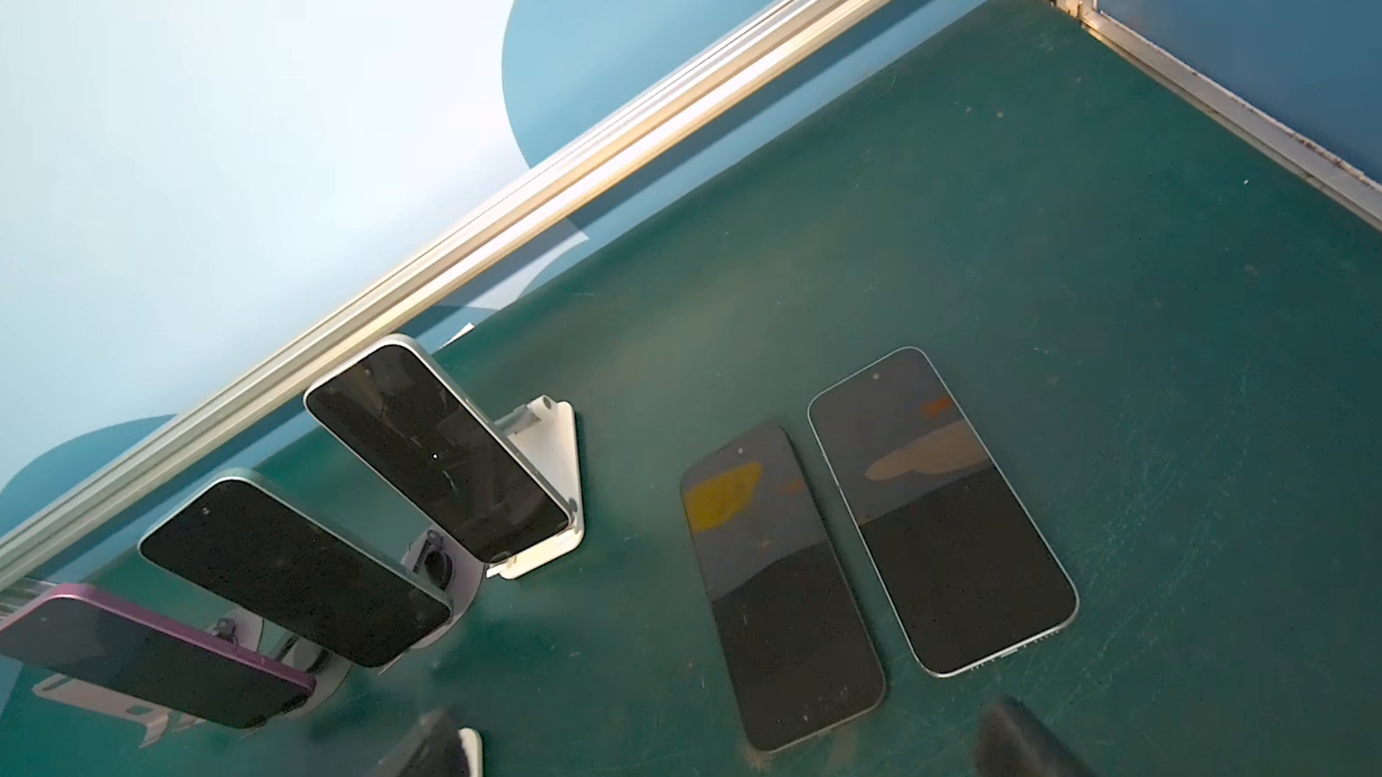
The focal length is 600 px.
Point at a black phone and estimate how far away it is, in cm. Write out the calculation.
Location: (807, 677)
Edges: (713, 453), (825, 729)
Apparent size = √((825 − 713)² + (729 − 453)²) = 298 px
True size ≈ 14.6 cm
Distance = focal length × true size / apparent size = 600 × 14.6 / 298 = 29.4 cm
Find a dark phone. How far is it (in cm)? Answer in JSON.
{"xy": [239, 543], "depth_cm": 30.7}
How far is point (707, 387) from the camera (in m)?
0.39
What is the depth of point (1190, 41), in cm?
36.8
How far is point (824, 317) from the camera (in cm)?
37.5
